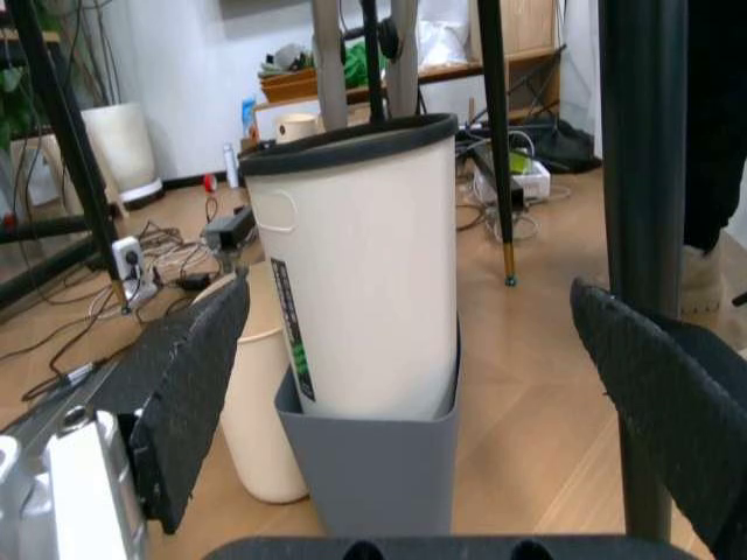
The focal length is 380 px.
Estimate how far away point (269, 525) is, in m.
0.587
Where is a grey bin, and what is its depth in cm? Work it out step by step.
Pixel: (374, 466)
Edges: (290, 445), (455, 441)
Apparent size = √((455 − 290)² + (445 − 441)²) = 165 px
Real size ≈ 17.6 cm
Distance = focal length × real size / apparent size = 380 × 17.6 / 165 = 40.5 cm
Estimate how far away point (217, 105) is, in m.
2.647
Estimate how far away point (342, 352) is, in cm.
35.9
